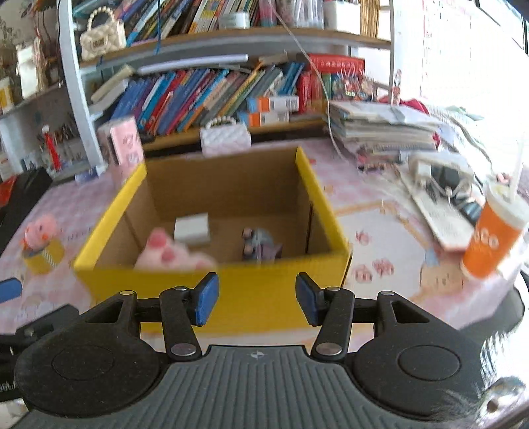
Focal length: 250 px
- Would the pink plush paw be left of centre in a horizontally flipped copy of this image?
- no
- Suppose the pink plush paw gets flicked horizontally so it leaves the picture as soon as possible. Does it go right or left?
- left
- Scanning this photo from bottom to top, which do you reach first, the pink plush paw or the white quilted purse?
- the pink plush paw
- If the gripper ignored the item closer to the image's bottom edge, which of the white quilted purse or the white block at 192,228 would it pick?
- the white quilted purse
